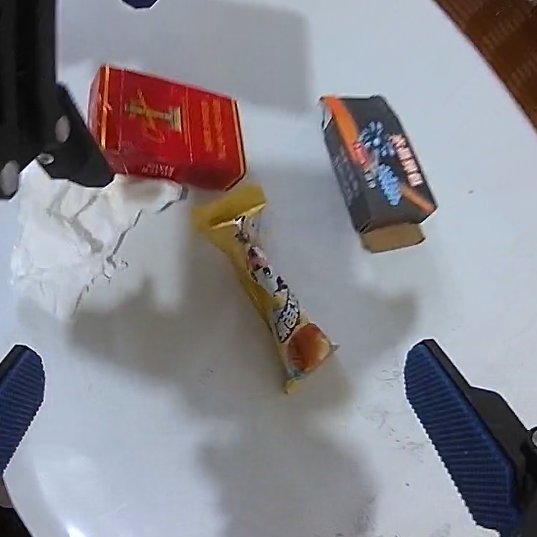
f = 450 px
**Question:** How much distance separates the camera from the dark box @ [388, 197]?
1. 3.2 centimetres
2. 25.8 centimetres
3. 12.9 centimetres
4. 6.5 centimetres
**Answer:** 2

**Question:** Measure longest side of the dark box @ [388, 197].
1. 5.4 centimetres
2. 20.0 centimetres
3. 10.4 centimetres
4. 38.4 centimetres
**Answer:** 3

